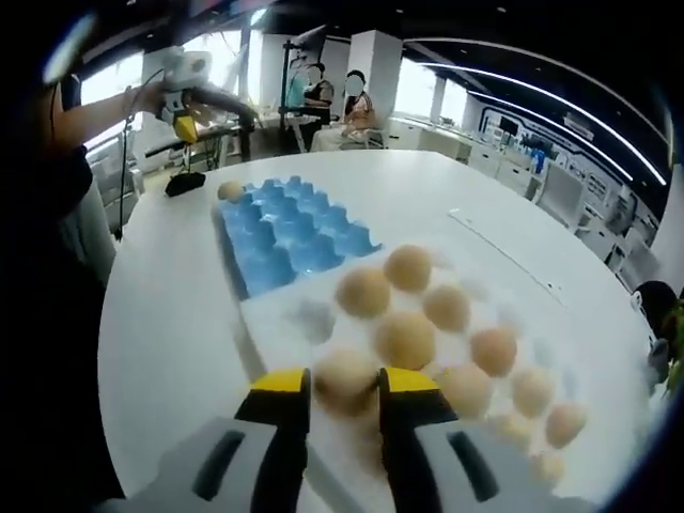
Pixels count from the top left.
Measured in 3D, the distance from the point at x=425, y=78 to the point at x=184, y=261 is 677.7 centimeters.
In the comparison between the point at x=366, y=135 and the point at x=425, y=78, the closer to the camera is the point at x=366, y=135.
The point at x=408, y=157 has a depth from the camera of 72.6 centimeters.
